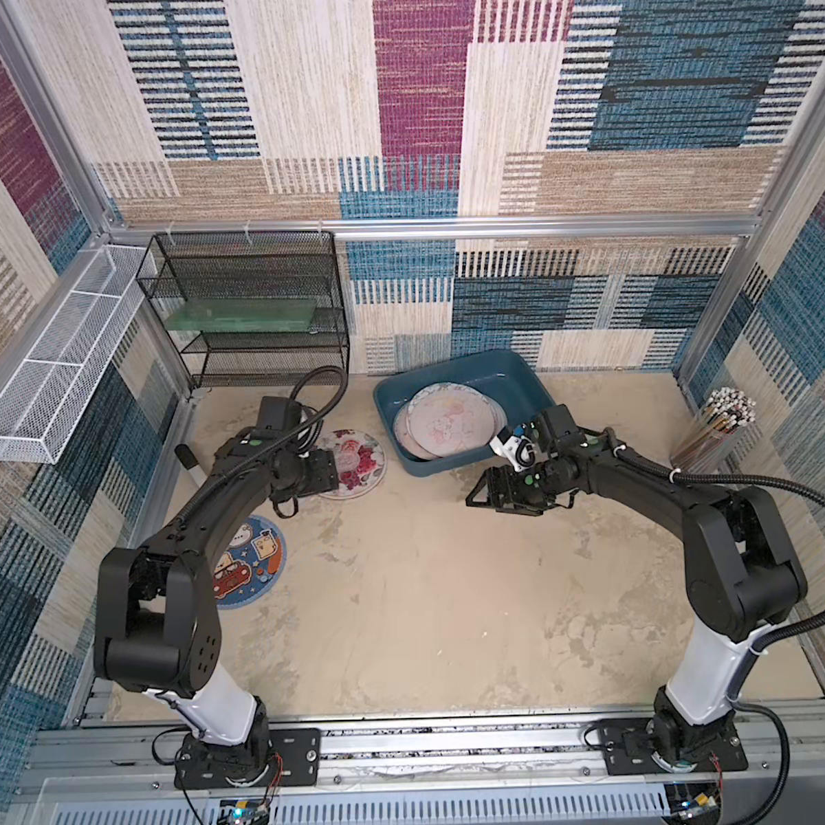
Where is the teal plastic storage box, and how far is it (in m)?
(525, 397), 1.172 m
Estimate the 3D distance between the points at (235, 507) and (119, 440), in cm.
58.0
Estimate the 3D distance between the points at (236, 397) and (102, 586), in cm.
79.2
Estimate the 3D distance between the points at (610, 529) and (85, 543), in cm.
93.9
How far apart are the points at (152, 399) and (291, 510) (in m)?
0.42
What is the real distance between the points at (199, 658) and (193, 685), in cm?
2.3
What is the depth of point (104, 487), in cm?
95.1
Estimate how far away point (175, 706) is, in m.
0.51
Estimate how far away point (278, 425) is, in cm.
72.1
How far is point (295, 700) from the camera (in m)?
0.81
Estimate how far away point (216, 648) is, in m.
0.50
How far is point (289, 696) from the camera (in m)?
0.81
